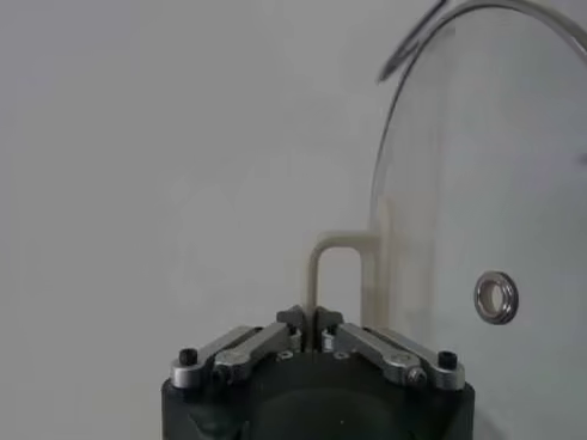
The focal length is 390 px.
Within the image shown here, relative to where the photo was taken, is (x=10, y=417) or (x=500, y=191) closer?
(x=500, y=191)

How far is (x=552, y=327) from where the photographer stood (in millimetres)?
326

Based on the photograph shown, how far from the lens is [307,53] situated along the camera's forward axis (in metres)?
0.525

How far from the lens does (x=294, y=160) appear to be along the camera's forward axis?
0.534m

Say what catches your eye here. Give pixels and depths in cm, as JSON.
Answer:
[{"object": "lid", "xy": [511, 214], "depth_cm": 40.0}]

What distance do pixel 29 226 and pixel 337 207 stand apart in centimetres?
40.6

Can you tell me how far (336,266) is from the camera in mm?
530

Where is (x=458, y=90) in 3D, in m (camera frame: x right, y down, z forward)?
(0.219, -0.172, 0.525)

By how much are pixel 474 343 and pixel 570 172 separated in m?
0.226

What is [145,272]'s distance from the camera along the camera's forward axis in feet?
1.698

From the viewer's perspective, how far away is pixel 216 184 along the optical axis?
1.714 feet

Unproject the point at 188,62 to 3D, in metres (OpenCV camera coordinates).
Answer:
(-0.138, -0.205, 0.510)

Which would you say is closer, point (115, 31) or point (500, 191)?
point (500, 191)

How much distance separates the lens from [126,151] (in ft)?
1.664

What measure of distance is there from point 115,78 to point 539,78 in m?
0.481

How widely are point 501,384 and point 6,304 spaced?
59.9 cm

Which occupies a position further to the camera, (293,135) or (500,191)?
(293,135)

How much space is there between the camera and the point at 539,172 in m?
0.360
